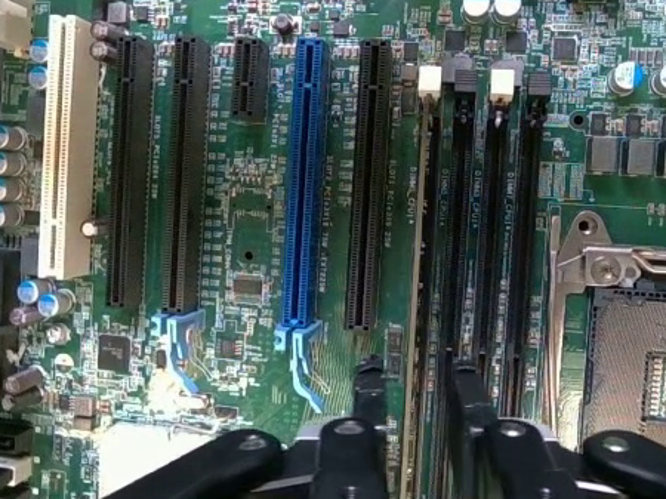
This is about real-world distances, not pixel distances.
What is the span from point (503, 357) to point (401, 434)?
0.04m

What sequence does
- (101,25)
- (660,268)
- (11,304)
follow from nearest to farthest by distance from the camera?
1. (660,268)
2. (101,25)
3. (11,304)

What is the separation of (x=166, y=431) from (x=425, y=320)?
0.10 m

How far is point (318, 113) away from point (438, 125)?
37mm

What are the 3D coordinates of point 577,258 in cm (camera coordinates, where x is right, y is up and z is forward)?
(7.5, -0.3, 17.4)

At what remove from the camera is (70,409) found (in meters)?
0.22

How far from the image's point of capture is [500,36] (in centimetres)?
17.6

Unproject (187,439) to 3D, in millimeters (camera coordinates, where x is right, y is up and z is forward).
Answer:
(-49, -64, 202)

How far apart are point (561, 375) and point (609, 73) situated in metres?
0.09

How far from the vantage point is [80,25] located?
191 mm

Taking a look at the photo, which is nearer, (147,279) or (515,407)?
(515,407)

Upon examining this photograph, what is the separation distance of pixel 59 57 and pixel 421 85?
0.386ft

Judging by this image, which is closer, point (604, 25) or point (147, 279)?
point (604, 25)

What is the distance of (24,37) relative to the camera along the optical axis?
205mm

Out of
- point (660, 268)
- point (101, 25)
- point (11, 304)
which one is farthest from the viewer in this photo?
point (11, 304)

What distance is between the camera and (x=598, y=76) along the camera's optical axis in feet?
0.56

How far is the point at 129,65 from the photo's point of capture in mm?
192

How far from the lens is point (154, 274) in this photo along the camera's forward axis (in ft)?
0.67

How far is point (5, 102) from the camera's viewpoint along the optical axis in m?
0.21

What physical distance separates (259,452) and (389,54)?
0.410 feet

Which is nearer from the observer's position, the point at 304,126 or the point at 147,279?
the point at 304,126

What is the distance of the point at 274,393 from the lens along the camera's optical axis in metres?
0.20

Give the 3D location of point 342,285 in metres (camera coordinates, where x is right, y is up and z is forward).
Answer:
(0.003, -0.011, 0.192)
